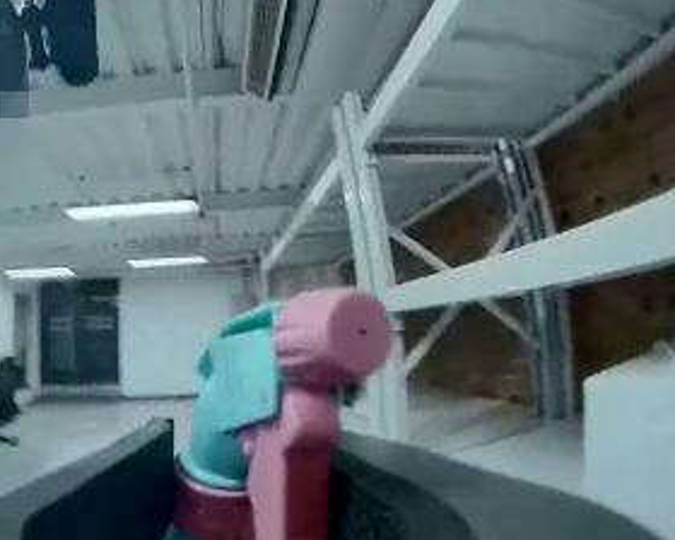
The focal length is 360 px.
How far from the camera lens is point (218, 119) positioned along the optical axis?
2.440 meters

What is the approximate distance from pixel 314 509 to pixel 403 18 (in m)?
1.785

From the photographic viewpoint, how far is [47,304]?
4413 millimetres

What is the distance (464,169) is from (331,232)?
0.869 m

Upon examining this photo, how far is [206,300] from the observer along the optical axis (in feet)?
17.537

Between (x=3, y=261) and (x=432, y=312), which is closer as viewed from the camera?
(x=432, y=312)

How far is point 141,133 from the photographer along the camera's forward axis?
93.02 inches

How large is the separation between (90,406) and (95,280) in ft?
6.634

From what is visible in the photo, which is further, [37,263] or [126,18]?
[37,263]

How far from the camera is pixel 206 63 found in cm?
184.6

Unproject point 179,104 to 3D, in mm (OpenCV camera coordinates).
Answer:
(-878, -978, 1846)

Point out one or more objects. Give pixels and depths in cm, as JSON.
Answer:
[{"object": "dark red collar", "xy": [213, 512], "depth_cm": 8.3}]

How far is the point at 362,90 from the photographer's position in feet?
6.379

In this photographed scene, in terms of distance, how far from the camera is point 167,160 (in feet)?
9.477

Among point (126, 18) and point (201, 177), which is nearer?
point (126, 18)

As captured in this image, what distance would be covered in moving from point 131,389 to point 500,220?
17.640 ft

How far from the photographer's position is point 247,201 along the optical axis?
3.993 m

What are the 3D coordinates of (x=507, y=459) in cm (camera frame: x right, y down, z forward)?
(42.5, 44.4, 84.3)
